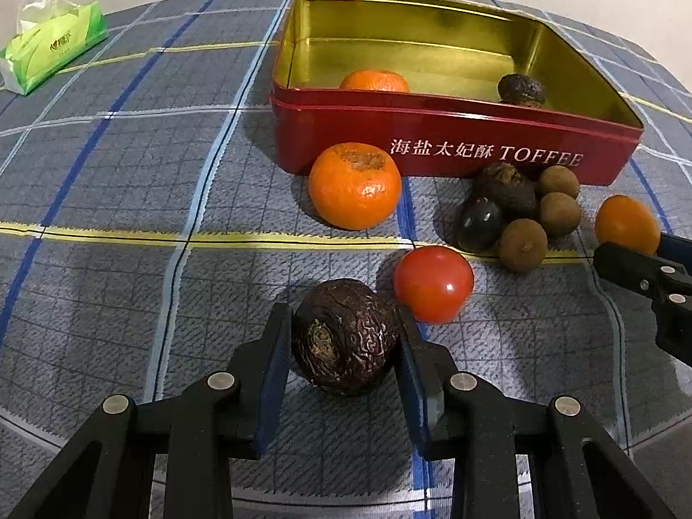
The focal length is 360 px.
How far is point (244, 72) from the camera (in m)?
0.26
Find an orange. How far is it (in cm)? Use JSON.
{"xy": [356, 183], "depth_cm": 14.8}
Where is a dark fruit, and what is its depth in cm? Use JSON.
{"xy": [346, 332], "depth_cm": 9.9}
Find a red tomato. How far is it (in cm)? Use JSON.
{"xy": [432, 280], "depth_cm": 12.5}
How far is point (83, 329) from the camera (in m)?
0.13
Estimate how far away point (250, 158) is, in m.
0.19
